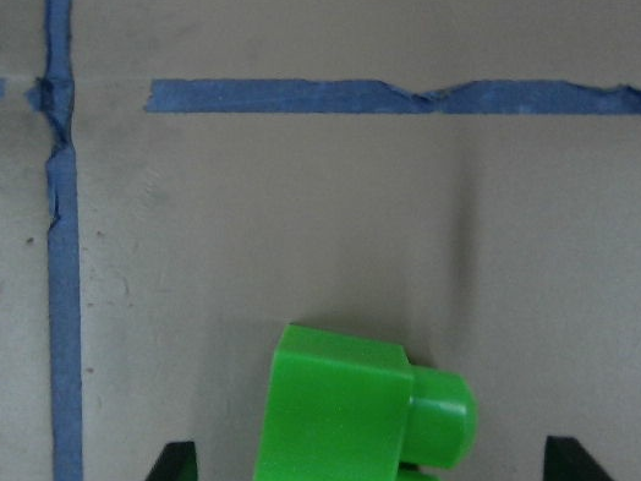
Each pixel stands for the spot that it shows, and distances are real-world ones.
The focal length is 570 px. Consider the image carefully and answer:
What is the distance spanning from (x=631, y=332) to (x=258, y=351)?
0.383ft

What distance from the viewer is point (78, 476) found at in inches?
7.41

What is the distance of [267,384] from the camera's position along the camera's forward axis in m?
0.182

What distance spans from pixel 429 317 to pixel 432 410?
33 millimetres

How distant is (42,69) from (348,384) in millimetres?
134

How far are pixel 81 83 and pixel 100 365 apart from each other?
0.293ft

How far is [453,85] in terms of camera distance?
17.2cm

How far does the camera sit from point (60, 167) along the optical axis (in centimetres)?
18.0

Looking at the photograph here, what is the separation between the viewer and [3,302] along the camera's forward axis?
185 mm

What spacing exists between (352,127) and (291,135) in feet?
0.062

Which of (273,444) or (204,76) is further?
(204,76)

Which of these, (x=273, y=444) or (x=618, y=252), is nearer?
(x=273, y=444)

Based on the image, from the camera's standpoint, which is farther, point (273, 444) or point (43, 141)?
point (43, 141)

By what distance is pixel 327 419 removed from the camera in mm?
149

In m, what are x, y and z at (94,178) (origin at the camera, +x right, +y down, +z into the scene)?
(-0.071, -0.020, 0.180)

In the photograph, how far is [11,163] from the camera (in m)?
0.181

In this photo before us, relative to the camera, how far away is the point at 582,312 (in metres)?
0.175

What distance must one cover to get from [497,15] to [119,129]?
0.394 feet

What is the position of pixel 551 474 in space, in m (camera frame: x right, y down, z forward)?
(0.057, 0.058, 0.140)

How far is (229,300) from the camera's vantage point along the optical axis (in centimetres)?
18.1

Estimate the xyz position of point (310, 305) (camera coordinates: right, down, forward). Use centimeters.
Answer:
(-0.3, 2.0, 18.0)
